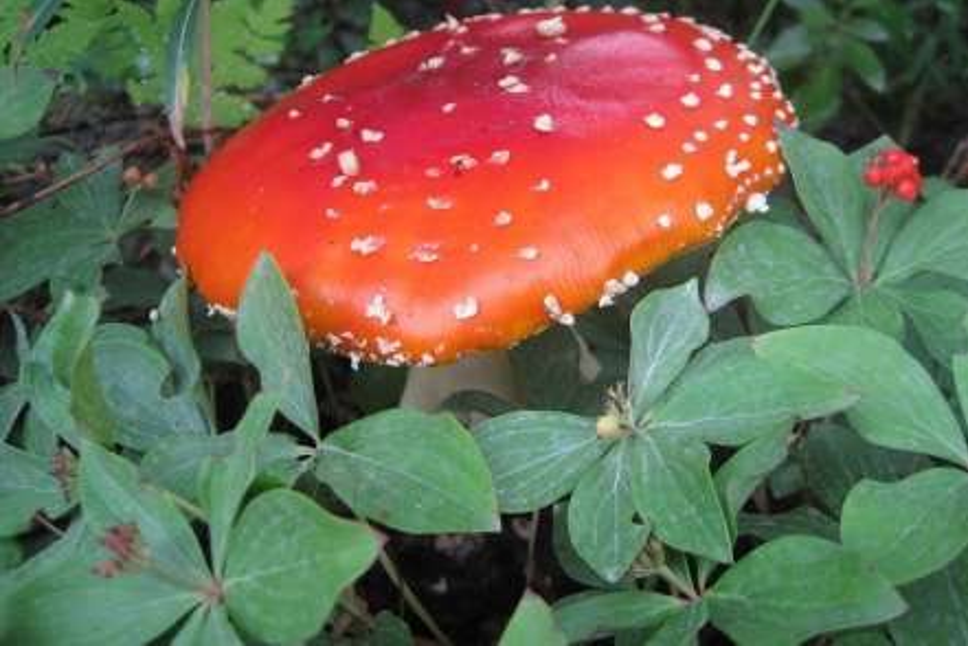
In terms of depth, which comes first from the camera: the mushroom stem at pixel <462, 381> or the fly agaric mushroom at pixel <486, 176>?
The fly agaric mushroom is nearer the lens.
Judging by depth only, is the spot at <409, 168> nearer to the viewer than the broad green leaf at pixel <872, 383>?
No
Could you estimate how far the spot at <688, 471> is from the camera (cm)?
Roughly 31.2 cm.
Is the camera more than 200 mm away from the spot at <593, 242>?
Yes
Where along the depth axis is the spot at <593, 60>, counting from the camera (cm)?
It's 42.5 cm away.
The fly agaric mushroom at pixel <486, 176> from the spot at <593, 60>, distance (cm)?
About 5.9 cm apart.
